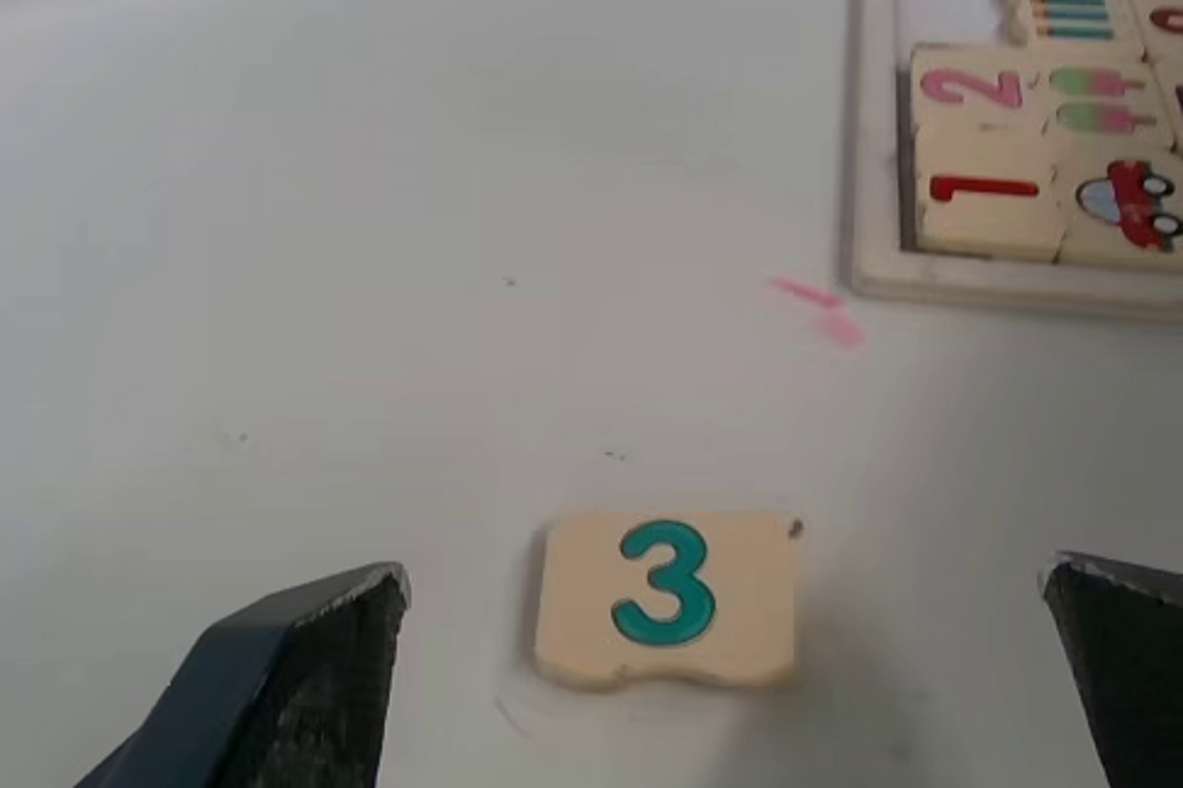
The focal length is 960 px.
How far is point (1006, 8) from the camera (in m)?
0.237
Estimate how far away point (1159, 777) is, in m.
0.083
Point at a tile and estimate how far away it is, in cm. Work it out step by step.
Position in the image: (682, 594)
Edge pixels: (541, 600), (794, 600)
Span in the image = 794 - 541 = 253 px
Physical span ≈ 3.6 cm
Distance from the camera = focal length × physical span / span in the image = 960 × 3.6 / 253 = 13.7 cm
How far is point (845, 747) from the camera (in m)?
0.123
